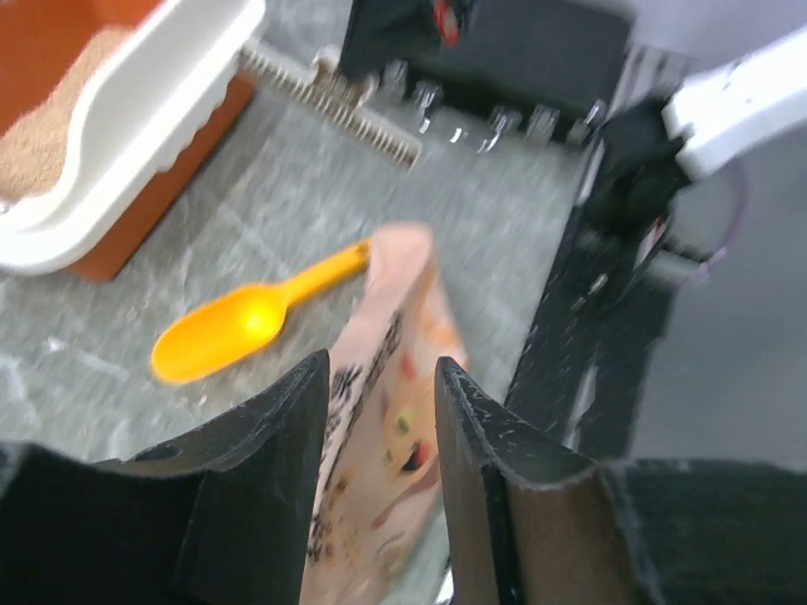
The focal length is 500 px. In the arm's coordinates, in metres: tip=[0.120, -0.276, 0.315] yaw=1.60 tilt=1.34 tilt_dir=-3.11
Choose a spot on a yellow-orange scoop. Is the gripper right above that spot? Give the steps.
Yellow-orange scoop: at (225, 330)
Where the gripper would land: (386, 460)
Gap right in the picture ≈ -0.151 m
Gap up in the picture ≈ 0.124 m
Picture right, in the arm's axes = (cos(yaw), sin(yaw)) = (cos(1.60), sin(1.60)) = (-0.029, 1.000)
Picture up, in the arm's axes = (-sin(yaw), cos(yaw)) = (-1.000, -0.029)
Move = gap right × picture right + gap up × picture up = -0.151 × (-0.029, 1.000) + 0.124 × (-1.000, -0.029) = (-0.120, -0.155) m
New position = tip + move = (0.120, -0.276) + (-0.120, -0.155) = (0.000, -0.431) m
Distance to move = √((-0.120)² + (-0.155)²) = 0.196 m
Lined up (within 0.02 m)? 0.196 ≥ 0.02, so no
